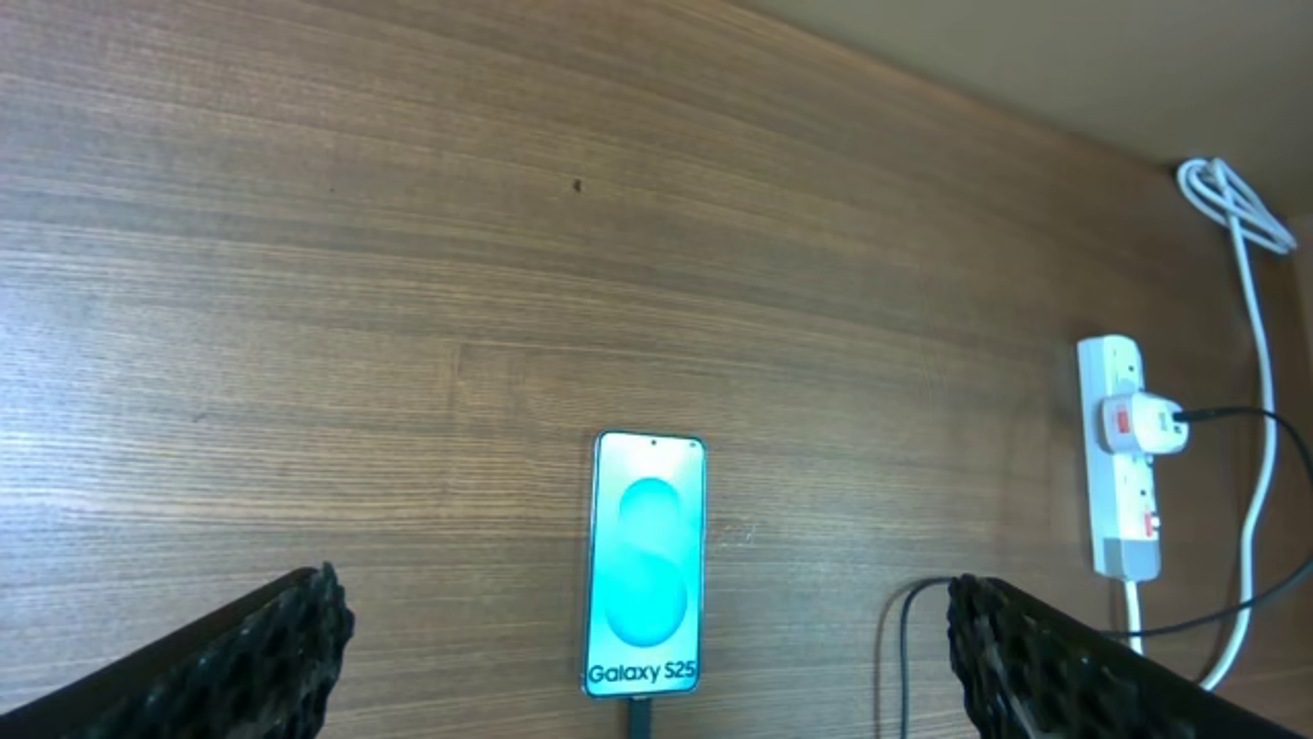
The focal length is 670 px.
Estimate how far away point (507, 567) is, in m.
0.354
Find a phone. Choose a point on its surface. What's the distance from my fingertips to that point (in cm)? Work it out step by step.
Where the fingertips would meet: pixel (651, 606), depth: about 9.5 cm
Phone: pixel (649, 469), depth: about 38.9 cm
Forward = object depth - fingertip depth = 38.9 - 9.5 = 29.4 cm
Right of the fingertips: about -0.4 cm
Down from the fingertips: about 2.3 cm
Straight-line distance = sqrt(forward^2 + right^2 + down^2) = sqrt(29.4^2 + (-0.4)^2 + 2.3^2) = 29.5 cm
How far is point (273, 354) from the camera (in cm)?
32.6
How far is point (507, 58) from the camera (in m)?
0.405
